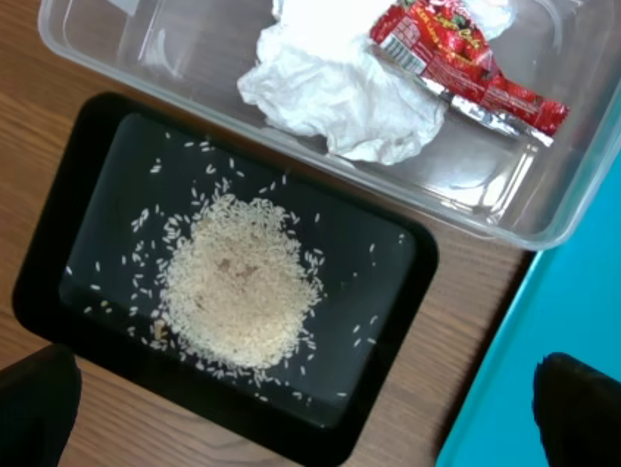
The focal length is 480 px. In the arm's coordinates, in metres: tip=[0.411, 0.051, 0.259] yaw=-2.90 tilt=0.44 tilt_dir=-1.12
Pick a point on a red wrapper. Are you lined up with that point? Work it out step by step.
Red wrapper: at (427, 34)
Spot straight below the gripper: (342, 241)
Offset right in the image ≈ 0.055 m
Offset up in the image ≈ 0.140 m
Image right, in the arm's axes = (cos(yaw), sin(yaw)) = (cos(-2.90), sin(-2.90)) = (-0.971, -0.239)
Image up, in the arm's axes = (-sin(yaw), cos(yaw)) = (0.239, -0.971)
Move = offset right * image right + offset up * image up = 0.055 * (-0.971, -0.239) + 0.140 * (0.239, -0.971) = (-0.020, -0.149) m
New position = tip + move = (0.411, 0.051) + (-0.020, -0.149) = (0.391, -0.098) m
Length of the move = sqrt((-0.020)^2 + (-0.149)^2) = 0.150 m
Lined up (within 0.02 m)? 0.150 >= 0.02, so no
